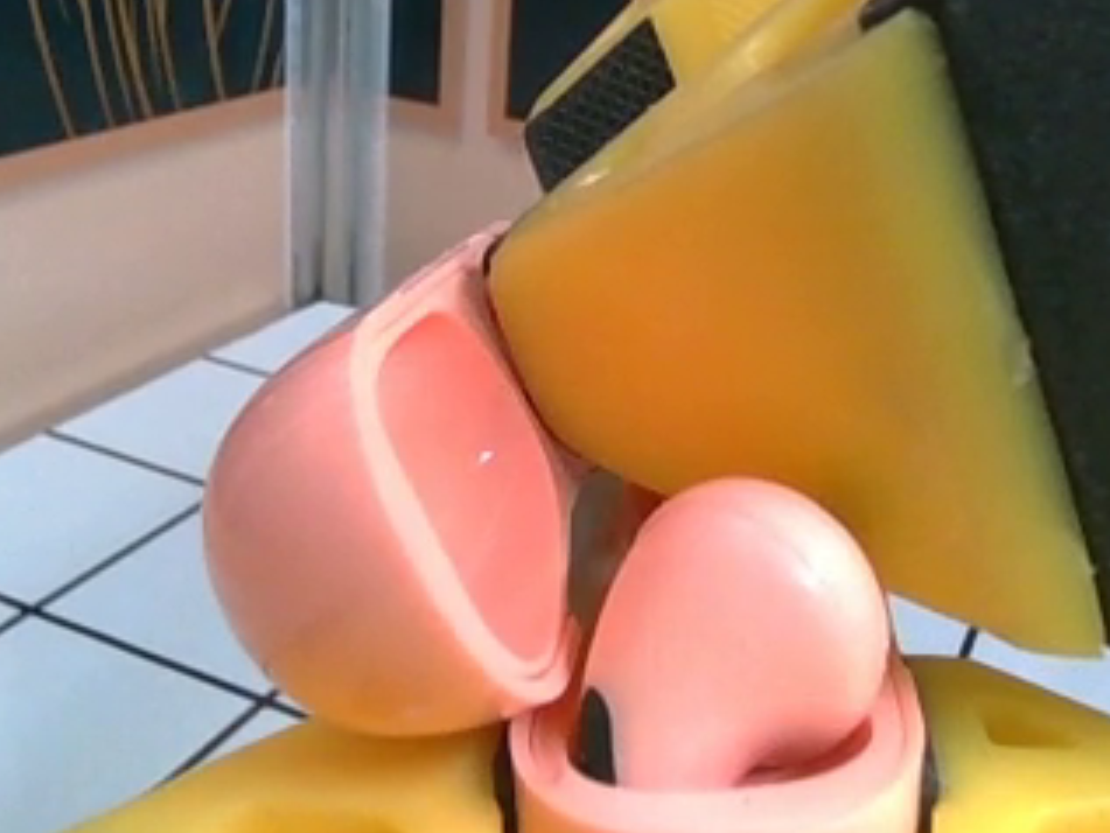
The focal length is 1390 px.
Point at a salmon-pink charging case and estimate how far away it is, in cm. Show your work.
Position in the image: (393, 491)
Endpoints: (329, 337), (469, 725)
Size in the image = sqrt((469 - 329)^2 + (725 - 337)^2) = 412 px
Real size: about 2.1 cm
Distance = focal length * real size / size in the image = 1390 * 2.1 / 412 = 7.1 cm
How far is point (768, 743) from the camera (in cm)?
7.1
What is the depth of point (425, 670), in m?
0.070
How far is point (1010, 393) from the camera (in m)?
0.067
